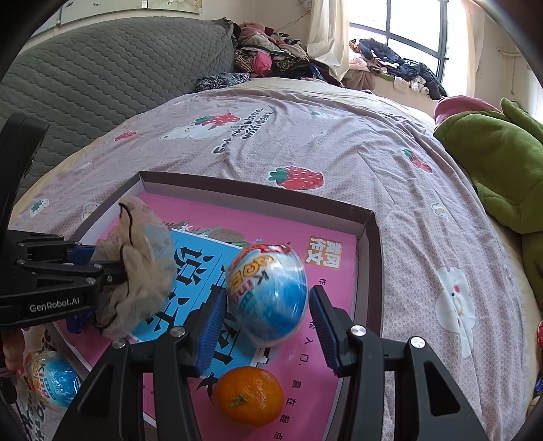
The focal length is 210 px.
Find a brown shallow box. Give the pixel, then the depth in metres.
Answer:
[368, 244], 0.173 metres

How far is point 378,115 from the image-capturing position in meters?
0.48

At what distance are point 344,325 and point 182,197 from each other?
8.90 inches

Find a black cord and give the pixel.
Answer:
(131,223)

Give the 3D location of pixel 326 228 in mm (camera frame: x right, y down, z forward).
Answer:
(57, -9, 202)

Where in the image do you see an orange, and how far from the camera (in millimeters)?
[249,395], 81 millimeters

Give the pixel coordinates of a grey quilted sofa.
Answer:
[102,81]

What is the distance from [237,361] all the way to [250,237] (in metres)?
0.11

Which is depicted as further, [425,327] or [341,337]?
[425,327]

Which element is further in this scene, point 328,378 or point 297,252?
point 297,252

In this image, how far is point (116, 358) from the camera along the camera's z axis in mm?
52

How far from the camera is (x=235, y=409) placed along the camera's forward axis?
0.08 m

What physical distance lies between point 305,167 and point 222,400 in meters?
0.29

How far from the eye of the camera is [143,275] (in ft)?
0.38

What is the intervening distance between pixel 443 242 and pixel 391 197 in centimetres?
9.5

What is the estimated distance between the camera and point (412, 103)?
65.13 inches

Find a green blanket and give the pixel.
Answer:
[499,163]

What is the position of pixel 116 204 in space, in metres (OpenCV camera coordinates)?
(-0.201, -0.043, 0.217)

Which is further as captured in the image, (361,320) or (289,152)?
(289,152)

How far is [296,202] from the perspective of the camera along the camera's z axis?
0.20 m

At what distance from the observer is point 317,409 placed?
0.311 feet

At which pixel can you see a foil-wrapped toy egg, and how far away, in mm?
(268, 295), 97 mm

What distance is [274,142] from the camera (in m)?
0.34
